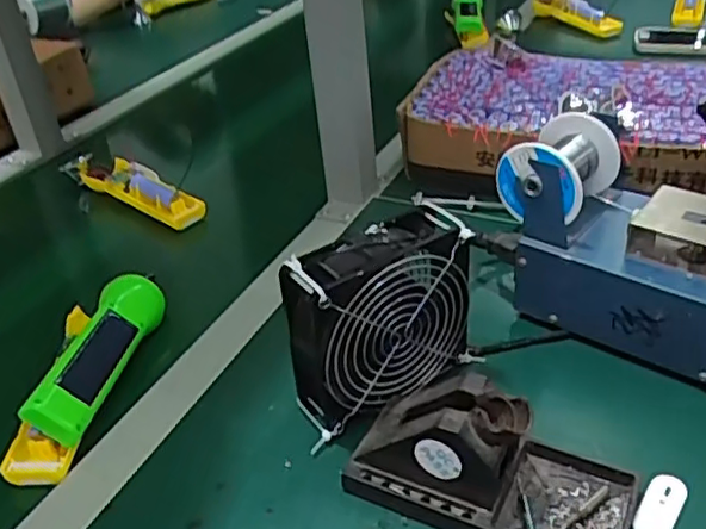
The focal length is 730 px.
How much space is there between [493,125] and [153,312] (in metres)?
0.35

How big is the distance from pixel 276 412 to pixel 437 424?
14.5cm

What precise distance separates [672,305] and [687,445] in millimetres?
88

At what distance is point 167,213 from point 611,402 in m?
0.47

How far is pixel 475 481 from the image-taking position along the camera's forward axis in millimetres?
400

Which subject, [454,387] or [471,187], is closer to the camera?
[454,387]

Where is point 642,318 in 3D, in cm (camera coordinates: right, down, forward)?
(19.5, 3.7, 49.3)

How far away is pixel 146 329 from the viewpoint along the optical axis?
1.911ft

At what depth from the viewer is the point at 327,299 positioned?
415 mm

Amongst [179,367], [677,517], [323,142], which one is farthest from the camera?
[323,142]

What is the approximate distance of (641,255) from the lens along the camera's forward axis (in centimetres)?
50.1

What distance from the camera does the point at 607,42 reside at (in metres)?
1.17

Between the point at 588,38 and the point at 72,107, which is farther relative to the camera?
the point at 588,38

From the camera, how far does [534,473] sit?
440 mm

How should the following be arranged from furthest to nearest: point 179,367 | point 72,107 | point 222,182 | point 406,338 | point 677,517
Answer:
point 222,182
point 72,107
point 179,367
point 406,338
point 677,517

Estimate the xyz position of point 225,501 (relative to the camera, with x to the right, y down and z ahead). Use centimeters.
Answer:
(-7.8, 14.5, 44.8)

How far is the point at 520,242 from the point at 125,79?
1.21 metres

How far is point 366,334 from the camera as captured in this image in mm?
447

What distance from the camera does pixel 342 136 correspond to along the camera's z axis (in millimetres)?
700

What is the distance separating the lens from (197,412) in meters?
0.52

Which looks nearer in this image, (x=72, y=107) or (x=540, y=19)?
(x=72, y=107)

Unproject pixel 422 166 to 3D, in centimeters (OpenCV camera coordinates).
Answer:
(7.2, -10.1, 75.2)

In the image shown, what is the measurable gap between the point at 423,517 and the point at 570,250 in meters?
0.21
